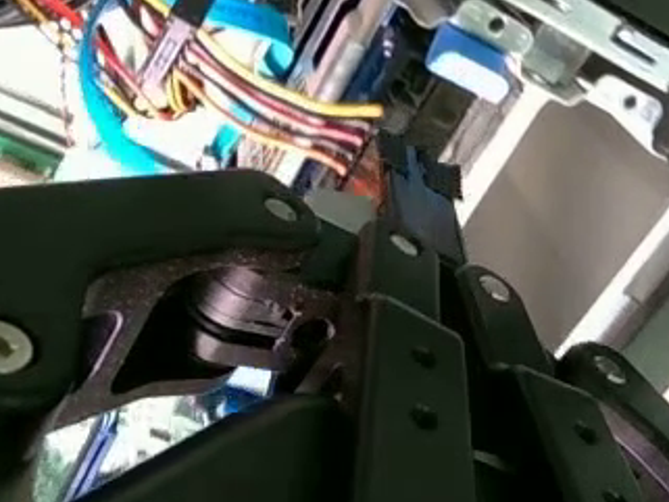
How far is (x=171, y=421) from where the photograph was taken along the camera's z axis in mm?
396

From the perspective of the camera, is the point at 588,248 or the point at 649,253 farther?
the point at 588,248

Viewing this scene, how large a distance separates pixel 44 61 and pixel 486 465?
10.68 inches

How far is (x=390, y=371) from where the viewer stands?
0.09 meters

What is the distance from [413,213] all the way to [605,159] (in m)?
0.13

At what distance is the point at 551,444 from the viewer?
0.09m

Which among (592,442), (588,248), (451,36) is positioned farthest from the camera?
(588,248)

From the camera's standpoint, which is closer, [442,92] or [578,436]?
[578,436]

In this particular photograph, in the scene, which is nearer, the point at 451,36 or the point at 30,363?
the point at 30,363

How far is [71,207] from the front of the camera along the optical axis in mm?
91

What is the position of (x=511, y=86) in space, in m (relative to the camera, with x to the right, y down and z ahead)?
(0.039, -0.036, 0.180)

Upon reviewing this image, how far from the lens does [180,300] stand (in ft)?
0.36

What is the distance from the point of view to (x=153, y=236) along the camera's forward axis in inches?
3.71

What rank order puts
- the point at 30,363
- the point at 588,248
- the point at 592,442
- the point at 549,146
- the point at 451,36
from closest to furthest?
the point at 30,363 → the point at 592,442 → the point at 451,36 → the point at 588,248 → the point at 549,146

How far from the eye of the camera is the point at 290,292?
4.41 inches

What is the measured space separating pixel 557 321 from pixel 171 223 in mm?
168

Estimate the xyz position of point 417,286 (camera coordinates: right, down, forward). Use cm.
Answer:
(1.2, 0.5, 11.9)

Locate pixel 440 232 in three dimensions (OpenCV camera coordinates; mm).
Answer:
(18, -3, 143)

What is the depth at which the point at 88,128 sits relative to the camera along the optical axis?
322 millimetres

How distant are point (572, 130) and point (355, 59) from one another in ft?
0.41

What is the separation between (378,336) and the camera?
0.09 meters

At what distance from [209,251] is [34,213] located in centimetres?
2.1
